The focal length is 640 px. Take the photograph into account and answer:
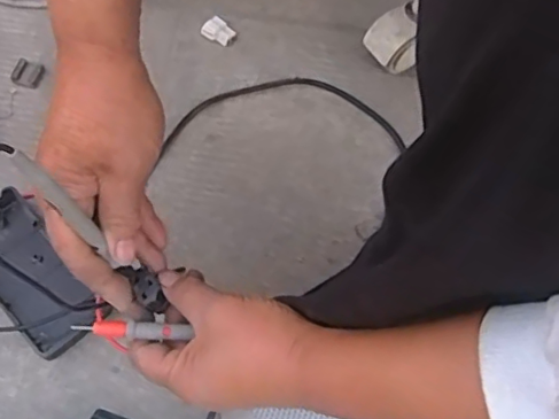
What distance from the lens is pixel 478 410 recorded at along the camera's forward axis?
0.27 metres

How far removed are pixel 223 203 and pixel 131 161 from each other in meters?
0.25

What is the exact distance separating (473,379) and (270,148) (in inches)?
14.29

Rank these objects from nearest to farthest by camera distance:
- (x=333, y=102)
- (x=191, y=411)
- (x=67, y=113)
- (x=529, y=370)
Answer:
1. (x=529, y=370)
2. (x=67, y=113)
3. (x=191, y=411)
4. (x=333, y=102)

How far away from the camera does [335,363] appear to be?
318 millimetres

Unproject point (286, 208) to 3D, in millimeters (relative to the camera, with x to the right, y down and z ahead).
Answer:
(4, 0, 568)

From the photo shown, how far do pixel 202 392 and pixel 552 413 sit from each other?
6.80 inches

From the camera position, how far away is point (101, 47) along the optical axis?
31.2cm

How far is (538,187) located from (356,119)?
44.8cm

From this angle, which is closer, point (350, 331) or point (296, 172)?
point (350, 331)

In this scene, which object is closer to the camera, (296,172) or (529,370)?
(529,370)

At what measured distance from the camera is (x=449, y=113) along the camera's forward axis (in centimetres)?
20.1

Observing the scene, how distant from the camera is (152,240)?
393 mm

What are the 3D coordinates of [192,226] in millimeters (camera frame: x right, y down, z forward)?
(-76, 15, 551)

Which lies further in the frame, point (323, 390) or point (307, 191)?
point (307, 191)

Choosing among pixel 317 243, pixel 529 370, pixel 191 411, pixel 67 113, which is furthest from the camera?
pixel 317 243

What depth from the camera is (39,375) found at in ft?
1.56

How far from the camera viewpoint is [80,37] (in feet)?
1.02

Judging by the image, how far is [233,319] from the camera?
1.146ft

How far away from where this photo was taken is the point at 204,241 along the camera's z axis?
21.50 inches

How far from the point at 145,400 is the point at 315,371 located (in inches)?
8.22

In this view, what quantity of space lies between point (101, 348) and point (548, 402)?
1.131 feet

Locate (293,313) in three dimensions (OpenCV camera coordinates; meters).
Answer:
(0.007, 0.056, 0.348)
